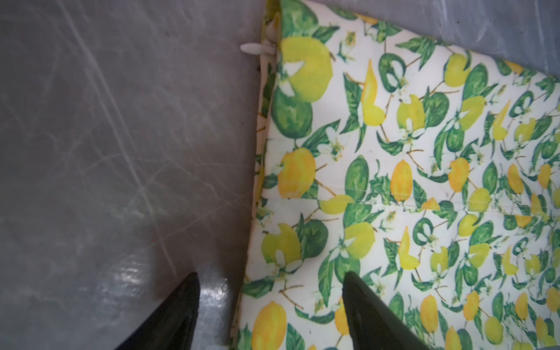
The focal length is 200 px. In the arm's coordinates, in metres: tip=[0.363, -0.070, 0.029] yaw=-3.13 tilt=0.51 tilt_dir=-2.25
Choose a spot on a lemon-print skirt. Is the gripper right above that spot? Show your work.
Lemon-print skirt: at (407, 178)
Spot straight below the gripper: (273, 280)
Error right in the image ≈ 0.089 m
Error up in the image ≈ 0.044 m
Image right, in the arm's axes = (cos(yaw), sin(yaw)) = (cos(-3.13), sin(-3.13)) = (-1.000, -0.012)
Image up, in the arm's axes = (-sin(yaw), cos(yaw)) = (0.012, -1.000)
Move = error right × image right + error up × image up = 0.089 × (-1.000, -0.012) + 0.044 × (0.012, -1.000) = (-0.088, -0.045) m
Target = tip + move = (0.363, -0.070) + (-0.088, -0.045) = (0.275, -0.115) m
Distance to move = √((-0.088)² + (-0.045)²) = 0.099 m
Lined up (within 0.02 m)? 0.099 ≥ 0.02, so no
